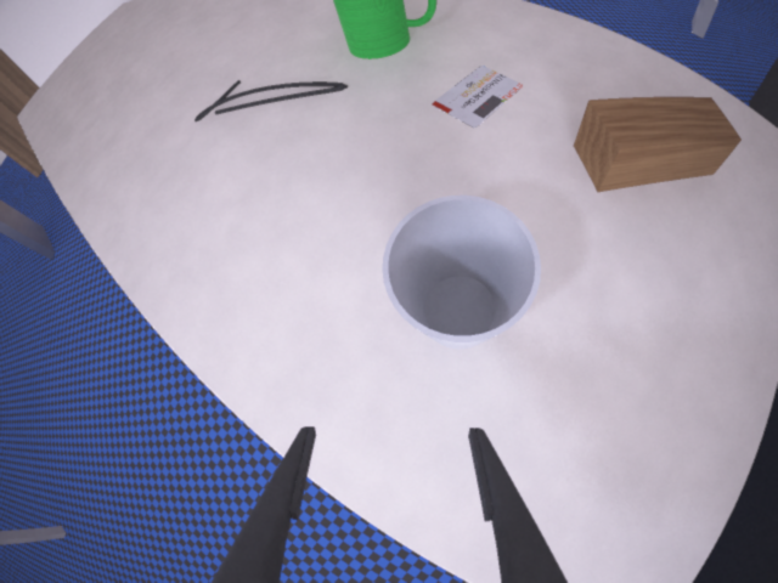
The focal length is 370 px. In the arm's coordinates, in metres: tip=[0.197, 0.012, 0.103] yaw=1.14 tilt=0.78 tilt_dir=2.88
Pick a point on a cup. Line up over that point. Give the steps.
Cup: at (461, 270)
Going straight down, the gripper lands at: (422, 423)
Gap right in the image ≈ 0.029 m
Gap up in the image ≈ 0.104 m
Image right, in the arm's axes = (cos(yaw), sin(yaw)) = (cos(1.14), sin(1.14)) = (0.418, 0.909)
Image up, in the arm's axes = (-sin(yaw), cos(yaw)) = (-0.909, 0.418)
Move = gap right · image right + gap up · image up = 0.029 · (0.418, 0.909) + 0.104 · (-0.909, 0.418) = (-0.082, 0.070) m
New position = tip + move = (0.197, 0.012) + (-0.082, 0.070) = (0.115, 0.082) m
Distance to move = √((-0.082)² + 0.070²) = 0.108 m
Lined up before moving (within 0.02 m)? 0.108 ≥ 0.02, so no
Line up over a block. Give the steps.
Block: at (653, 140)
Going straight down, the gripper lands at: (422, 423)
Gap right in the image ≈ 0.187 m
Gap up in the image ≈ 0.186 m
Image right, in the arm's axes = (cos(yaw), sin(yaw)) = (cos(1.14), sin(1.14)) = (0.418, 0.909)
Image up, in the arm's axes = (-sin(yaw), cos(yaw)) = (-0.909, 0.418)
Move = gap right · image right + gap up · image up = 0.187 · (0.418, 0.909) + 0.186 · (-0.909, 0.418) = (-0.091, 0.248) m
New position = tip + move = (0.197, 0.012) + (-0.091, 0.248) = (0.106, 0.260) m
Distance to move = √((-0.091)² + 0.248²) = 0.264 m
Lined up before moving (within 0.02 m)? 0.264 ≥ 0.02, so no
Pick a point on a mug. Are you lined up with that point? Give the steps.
Mug: at (377, 26)
Going straight down, the gripper lands at: (422, 423)
Gap right in the image ≈ -0.033 m
Gap up in the image ≈ 0.380 m
Image right, in the arm's axes = (cos(yaw), sin(yaw)) = (cos(1.14), sin(1.14)) = (0.418, 0.909)
Image up, in the arm's axes = (-sin(yaw), cos(yaw)) = (-0.909, 0.418)
Move = gap right · image right + gap up · image up = -0.033 · (0.418, 0.909) + 0.380 · (-0.909, 0.418) = (-0.359, 0.129) m
New position = tip + move = (0.197, 0.012) + (-0.359, 0.129) = (-0.162, 0.141) m
Distance to move = √((-0.359)² + 0.129²) = 0.381 m
Lined up (within 0.02 m)? 0.381 ≥ 0.02, so no
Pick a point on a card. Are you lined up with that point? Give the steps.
Card: at (477, 96)
Going straight down, the gripper lands at: (422, 423)
Gap right in the image ≈ 0.061 m
Gap up in the image ≈ 0.293 m
Image right, in the arm's axes = (cos(yaw), sin(yaw)) = (cos(1.14), sin(1.14)) = (0.418, 0.909)
Image up, in the arm's axes = (-sin(yaw), cos(yaw)) = (-0.909, 0.418)
Move = gap right · image right + gap up · image up = 0.061 · (0.418, 0.909) + 0.293 · (-0.909, 0.418) = (-0.241, 0.178) m
New position = tip + move = (0.197, 0.012) + (-0.241, 0.178) = (-0.044, 0.190) m
Distance to move = √((-0.241)² + 0.178²) = 0.300 m
Lined up (within 0.02 m)? 0.300 ≥ 0.02, so no
